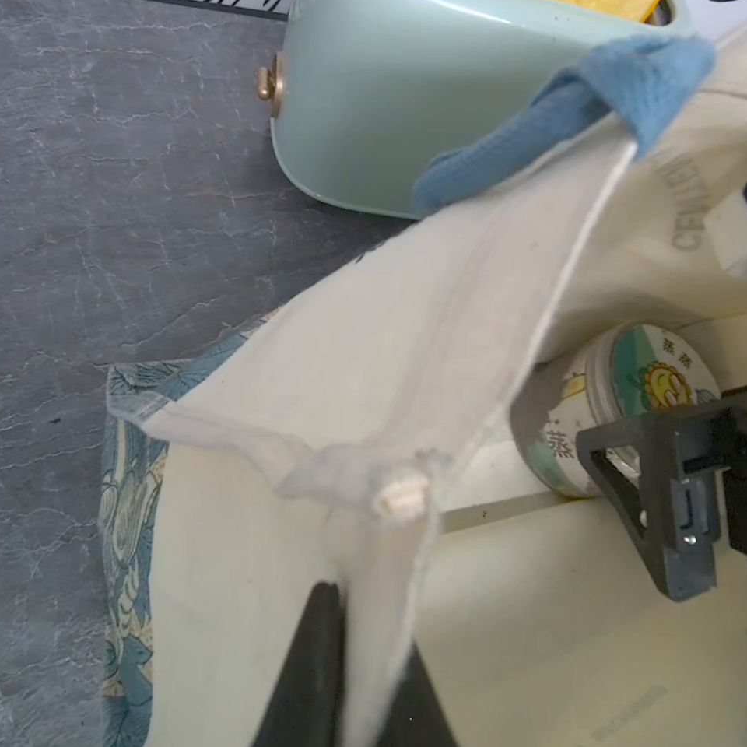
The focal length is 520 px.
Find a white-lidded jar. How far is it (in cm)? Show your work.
Position in the image: (635, 373)
Edge pixels: (528, 464), (682, 339)
Span in the image = √((682 - 528)² + (464 - 339)²) = 198 px
Physical span ≈ 10.8 cm
Distance from the camera = focal length × physical span / span in the image = 520 × 10.8 / 198 = 28.4 cm
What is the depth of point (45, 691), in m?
0.23
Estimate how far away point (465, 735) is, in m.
0.25
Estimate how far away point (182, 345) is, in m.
0.31
